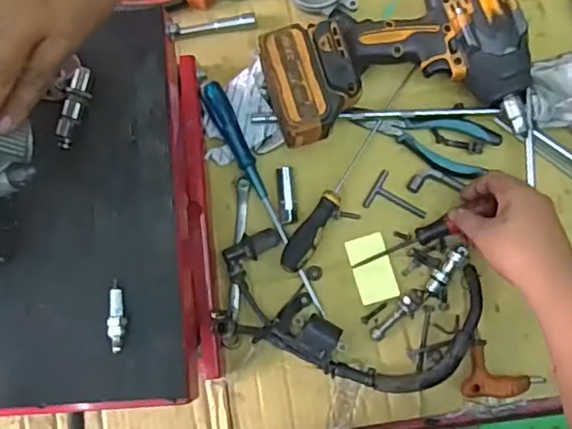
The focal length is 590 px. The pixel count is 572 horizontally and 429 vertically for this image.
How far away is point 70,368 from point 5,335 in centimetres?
7.1

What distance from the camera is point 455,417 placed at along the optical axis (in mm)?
632

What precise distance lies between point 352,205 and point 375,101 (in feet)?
0.403

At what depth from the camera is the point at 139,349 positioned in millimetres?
514

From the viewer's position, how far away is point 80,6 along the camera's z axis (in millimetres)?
347

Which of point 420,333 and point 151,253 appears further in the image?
point 420,333

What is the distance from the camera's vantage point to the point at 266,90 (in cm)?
66.7

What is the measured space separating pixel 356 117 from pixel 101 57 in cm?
28.4

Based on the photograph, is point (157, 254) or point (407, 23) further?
point (407, 23)

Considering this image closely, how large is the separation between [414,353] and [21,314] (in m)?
0.398

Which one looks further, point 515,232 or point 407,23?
point 407,23

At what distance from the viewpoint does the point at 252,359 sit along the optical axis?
656 millimetres

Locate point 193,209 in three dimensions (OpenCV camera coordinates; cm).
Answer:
(-10.0, -0.6, 63.8)

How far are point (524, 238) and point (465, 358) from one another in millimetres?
176

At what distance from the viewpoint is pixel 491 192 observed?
1.891 feet

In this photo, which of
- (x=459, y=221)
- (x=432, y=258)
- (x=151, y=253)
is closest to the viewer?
(x=151, y=253)

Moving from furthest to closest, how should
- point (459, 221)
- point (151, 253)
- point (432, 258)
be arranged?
point (432, 258) → point (459, 221) → point (151, 253)

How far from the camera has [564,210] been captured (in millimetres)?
651

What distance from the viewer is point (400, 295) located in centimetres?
64.5

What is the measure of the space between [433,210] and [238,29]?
0.310 meters

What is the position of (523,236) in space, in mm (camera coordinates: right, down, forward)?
(206, 19, 513)

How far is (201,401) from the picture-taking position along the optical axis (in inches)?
26.14

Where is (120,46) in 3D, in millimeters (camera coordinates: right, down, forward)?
(-145, -148, 520)
